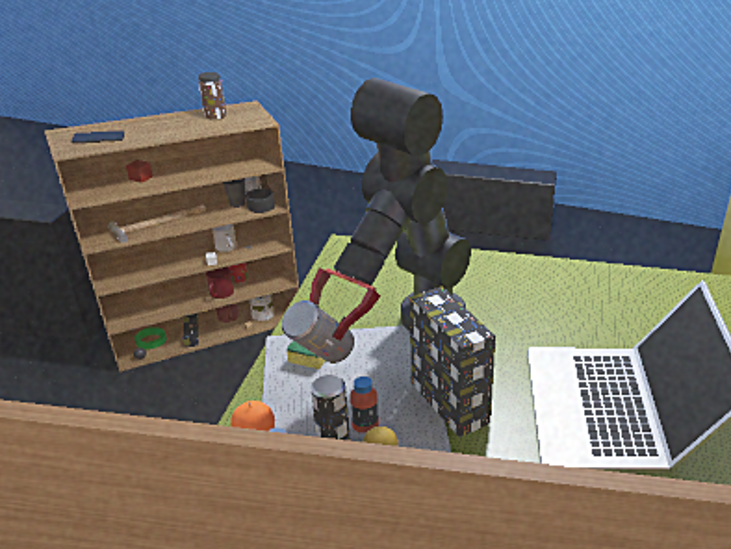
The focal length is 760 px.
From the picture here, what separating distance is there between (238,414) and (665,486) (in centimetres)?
82.0

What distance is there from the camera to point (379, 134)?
1.236 metres

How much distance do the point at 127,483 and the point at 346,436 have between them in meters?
0.555

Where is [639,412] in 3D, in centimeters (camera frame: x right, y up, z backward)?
(48.2, -24.5, -127.9)

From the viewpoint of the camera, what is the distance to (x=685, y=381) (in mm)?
1235

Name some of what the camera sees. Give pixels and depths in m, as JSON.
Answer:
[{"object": "can", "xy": [316, 332], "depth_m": 1.237}, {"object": "box", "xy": [451, 360], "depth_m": 1.217}, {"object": "bottle", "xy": [364, 405], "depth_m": 1.268}]

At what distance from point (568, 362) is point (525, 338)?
0.386ft

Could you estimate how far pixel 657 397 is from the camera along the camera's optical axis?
4.211ft

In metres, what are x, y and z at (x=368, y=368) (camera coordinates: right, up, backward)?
(0.010, -0.178, -1.447)

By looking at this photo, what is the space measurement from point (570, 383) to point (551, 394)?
1.93 inches

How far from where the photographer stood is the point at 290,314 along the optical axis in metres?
1.258

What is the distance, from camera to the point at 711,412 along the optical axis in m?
1.138

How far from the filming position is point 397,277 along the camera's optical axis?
1.710m

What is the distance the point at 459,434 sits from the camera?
4.175 feet

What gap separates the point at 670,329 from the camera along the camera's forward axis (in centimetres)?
134.8
